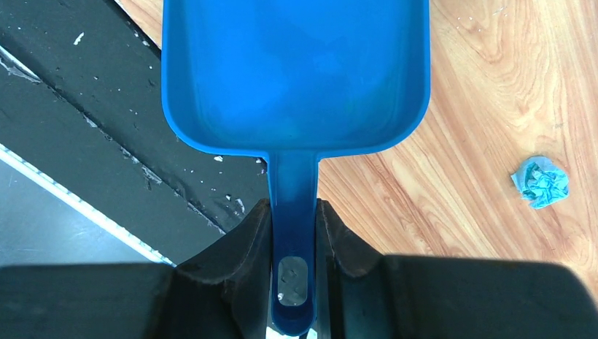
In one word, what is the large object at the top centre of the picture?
Dustpan

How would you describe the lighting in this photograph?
Bright and clear

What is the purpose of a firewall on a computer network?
To block unauthorised network traffic

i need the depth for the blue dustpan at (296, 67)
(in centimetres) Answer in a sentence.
That's 15.0 cm.

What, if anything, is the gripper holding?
The handle of a blue dustpan

